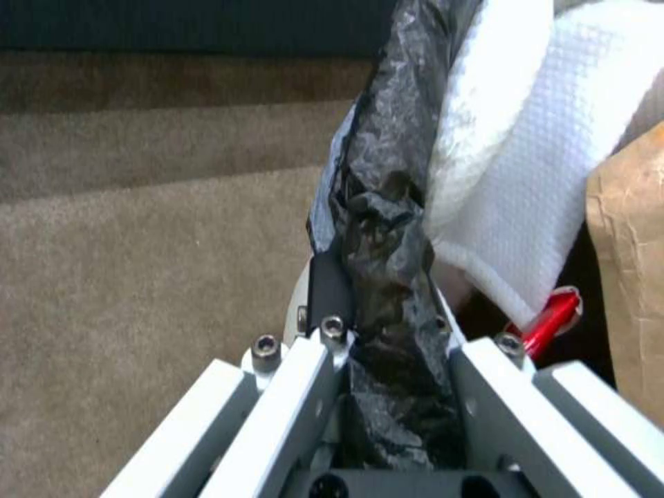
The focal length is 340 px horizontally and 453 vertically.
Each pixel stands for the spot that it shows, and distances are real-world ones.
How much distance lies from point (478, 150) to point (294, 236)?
430 mm

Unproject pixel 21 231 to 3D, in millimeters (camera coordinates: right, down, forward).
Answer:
(-401, -16, 430)

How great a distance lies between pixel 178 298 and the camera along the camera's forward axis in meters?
0.45

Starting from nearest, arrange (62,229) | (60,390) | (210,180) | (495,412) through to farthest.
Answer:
(495,412), (60,390), (62,229), (210,180)

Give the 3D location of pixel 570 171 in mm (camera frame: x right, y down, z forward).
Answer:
(109, -26, 152)

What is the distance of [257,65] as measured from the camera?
67.1 centimetres

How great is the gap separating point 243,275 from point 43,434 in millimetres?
254

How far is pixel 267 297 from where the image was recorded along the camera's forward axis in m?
0.49

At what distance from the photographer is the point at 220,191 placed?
0.54 meters

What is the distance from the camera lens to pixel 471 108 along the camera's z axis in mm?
128

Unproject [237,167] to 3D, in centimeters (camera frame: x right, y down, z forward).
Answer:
(-15.8, -10.2, 56.4)

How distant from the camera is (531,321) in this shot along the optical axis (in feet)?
0.56

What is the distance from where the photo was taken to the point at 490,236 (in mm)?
177

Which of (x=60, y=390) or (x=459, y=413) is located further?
(x=60, y=390)

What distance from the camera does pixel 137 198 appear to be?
492 mm

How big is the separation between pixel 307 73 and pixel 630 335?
0.66 meters

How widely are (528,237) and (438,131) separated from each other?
0.07 meters

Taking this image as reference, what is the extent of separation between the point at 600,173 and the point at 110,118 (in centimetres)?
62.2

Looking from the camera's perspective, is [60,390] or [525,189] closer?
[525,189]

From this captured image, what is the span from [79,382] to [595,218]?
48.5cm

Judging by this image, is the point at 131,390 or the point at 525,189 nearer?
the point at 525,189

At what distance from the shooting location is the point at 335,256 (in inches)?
4.78

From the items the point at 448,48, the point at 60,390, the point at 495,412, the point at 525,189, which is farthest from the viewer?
the point at 60,390
